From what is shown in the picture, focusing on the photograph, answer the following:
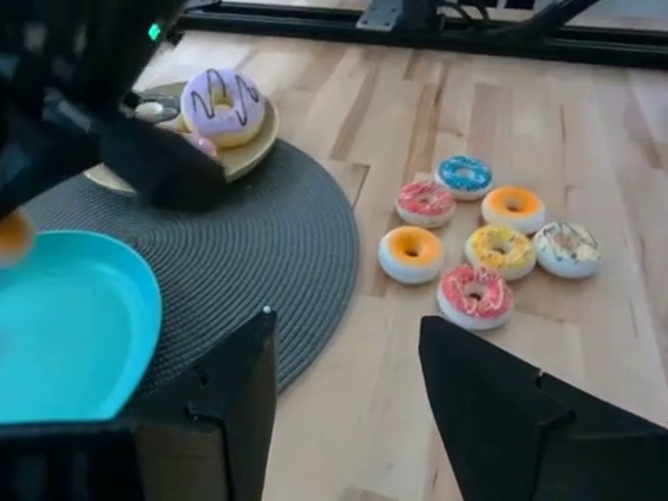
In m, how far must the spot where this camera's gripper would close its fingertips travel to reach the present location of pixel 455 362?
0.028

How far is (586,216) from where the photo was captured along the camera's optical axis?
1.262ft

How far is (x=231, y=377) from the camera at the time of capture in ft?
0.229

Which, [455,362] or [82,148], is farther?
[82,148]

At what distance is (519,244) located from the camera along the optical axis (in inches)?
13.21

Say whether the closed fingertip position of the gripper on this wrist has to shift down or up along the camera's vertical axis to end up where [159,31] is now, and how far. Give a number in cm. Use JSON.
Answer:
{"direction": "up", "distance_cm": 12.7}

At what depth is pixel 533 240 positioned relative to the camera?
34.7 centimetres

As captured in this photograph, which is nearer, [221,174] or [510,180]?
[221,174]

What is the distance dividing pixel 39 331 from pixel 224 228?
15.3cm

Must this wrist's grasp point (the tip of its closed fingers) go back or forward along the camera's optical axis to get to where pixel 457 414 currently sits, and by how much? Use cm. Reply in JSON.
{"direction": "back", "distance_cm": 2.1}

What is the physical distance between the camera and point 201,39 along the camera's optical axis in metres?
0.659

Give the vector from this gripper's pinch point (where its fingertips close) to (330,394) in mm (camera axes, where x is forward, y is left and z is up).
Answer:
(163, 8, -67)

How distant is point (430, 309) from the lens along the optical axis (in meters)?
0.317

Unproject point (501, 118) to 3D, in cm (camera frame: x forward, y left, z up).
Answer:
(49.5, -18.0, 14.2)

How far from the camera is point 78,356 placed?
28.5cm

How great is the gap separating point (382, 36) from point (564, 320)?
0.473 meters

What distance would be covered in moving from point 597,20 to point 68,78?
0.707m

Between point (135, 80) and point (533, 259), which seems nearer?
point (135, 80)

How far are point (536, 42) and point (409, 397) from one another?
0.521m

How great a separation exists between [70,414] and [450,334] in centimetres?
25.6

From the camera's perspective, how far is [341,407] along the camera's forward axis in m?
0.267

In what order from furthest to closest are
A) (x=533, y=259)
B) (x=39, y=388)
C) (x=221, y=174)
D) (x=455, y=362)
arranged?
1. (x=533, y=259)
2. (x=39, y=388)
3. (x=221, y=174)
4. (x=455, y=362)

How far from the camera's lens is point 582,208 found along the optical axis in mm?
392

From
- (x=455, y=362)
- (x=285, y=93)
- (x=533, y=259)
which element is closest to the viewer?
(x=455, y=362)

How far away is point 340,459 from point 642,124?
471 mm

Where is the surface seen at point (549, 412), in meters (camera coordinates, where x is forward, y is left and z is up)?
(0.064, -0.030, -0.023)

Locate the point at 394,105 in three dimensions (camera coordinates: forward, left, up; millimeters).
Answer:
(516, -68, 165)
